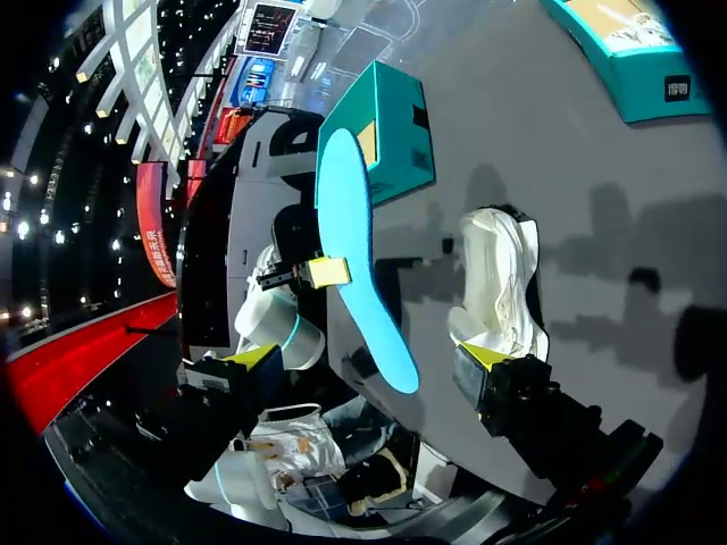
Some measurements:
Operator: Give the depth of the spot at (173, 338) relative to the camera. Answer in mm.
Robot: The spot at (173, 338) is at a depth of 4577 mm.
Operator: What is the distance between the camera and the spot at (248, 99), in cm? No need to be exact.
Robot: The distance between the lens and the spot at (248, 99) is 496 cm.
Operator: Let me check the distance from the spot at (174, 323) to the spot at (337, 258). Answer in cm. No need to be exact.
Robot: The direct distance between the spot at (174, 323) and the spot at (337, 258) works out to 699 cm.
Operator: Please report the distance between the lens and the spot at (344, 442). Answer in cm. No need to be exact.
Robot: The camera is separated from the spot at (344, 442) by 105 cm.
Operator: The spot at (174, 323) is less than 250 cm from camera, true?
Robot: Nope.
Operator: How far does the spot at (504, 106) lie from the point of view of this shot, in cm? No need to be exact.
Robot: The spot at (504, 106) sits 31 cm from the camera.
